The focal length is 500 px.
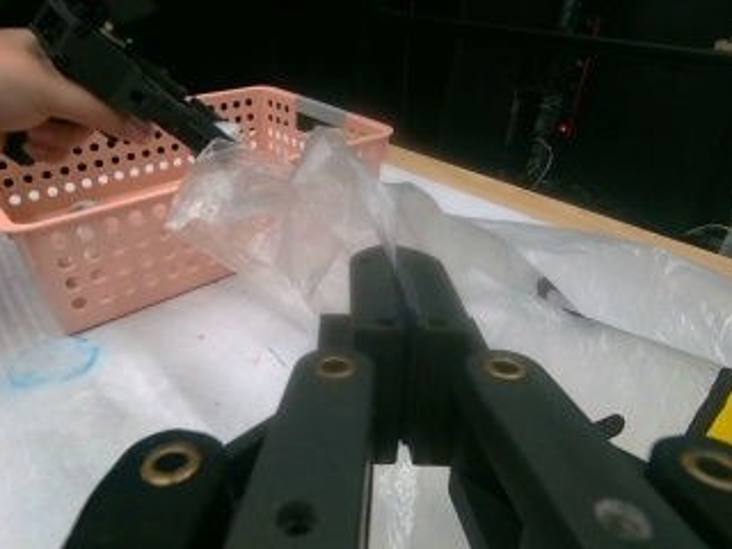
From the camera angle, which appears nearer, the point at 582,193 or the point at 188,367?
the point at 188,367

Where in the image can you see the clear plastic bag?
[280, 211]

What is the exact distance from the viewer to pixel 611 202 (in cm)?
177.8

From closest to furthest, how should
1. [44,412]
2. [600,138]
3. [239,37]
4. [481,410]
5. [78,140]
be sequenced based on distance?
1. [481,410]
2. [44,412]
3. [78,140]
4. [239,37]
5. [600,138]

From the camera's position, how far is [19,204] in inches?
16.49

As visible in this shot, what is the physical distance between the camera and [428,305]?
8.7 cm

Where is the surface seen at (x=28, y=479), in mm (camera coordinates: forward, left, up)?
(223, 156, -95)

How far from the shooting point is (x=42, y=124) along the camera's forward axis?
0.31 metres

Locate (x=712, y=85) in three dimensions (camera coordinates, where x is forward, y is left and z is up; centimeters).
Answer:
(141.7, -97.3, 53.1)

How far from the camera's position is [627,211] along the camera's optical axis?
173.2 cm

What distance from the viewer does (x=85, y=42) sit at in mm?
285

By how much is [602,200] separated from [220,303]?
1.77 m

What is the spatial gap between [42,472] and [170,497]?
0.753 feet

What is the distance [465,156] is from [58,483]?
5.113 ft

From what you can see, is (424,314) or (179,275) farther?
(179,275)

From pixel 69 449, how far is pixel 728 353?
36.1cm

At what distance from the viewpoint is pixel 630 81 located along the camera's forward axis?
1.63m

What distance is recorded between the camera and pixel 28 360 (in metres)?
0.29
